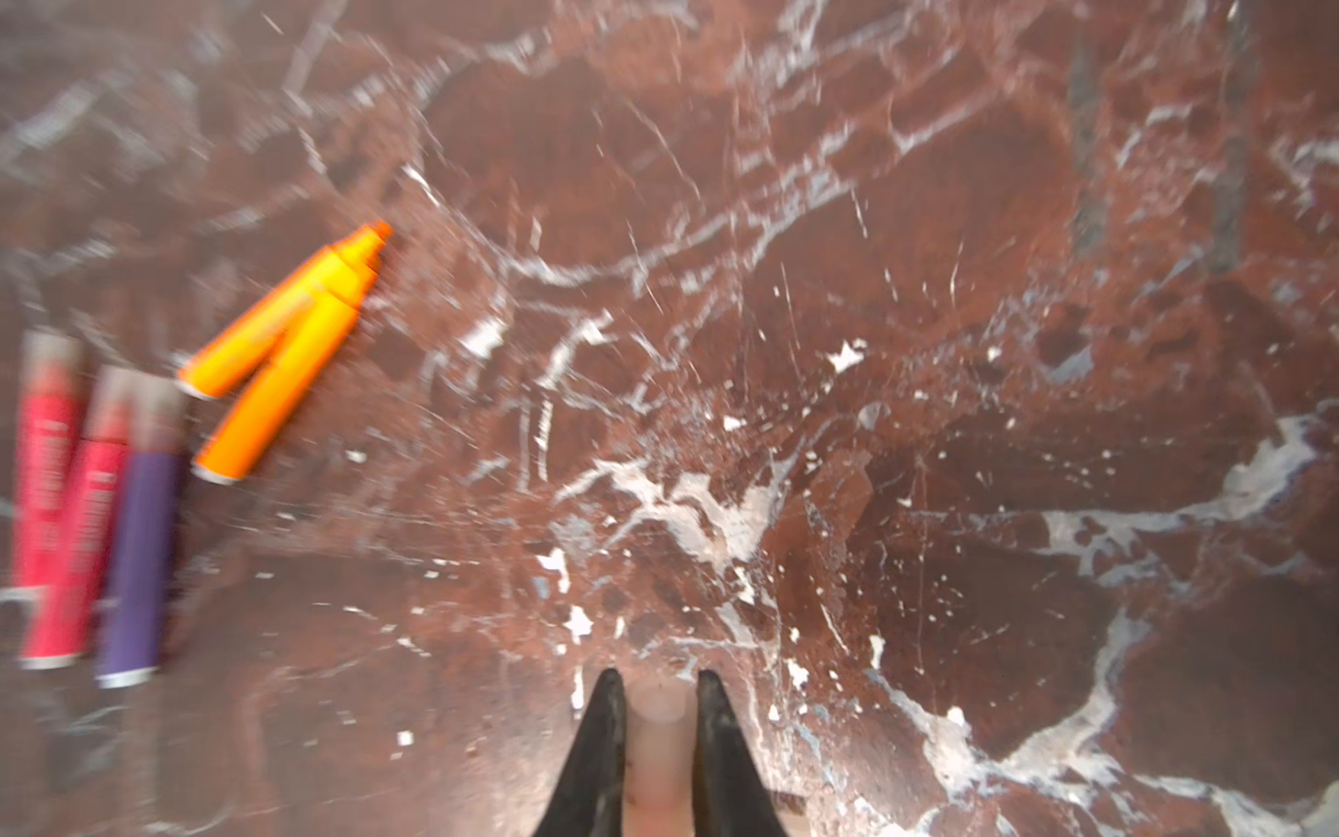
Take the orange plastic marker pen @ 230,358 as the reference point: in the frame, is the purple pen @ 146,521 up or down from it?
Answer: Down.
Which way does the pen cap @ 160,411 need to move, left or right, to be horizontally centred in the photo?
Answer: Right.
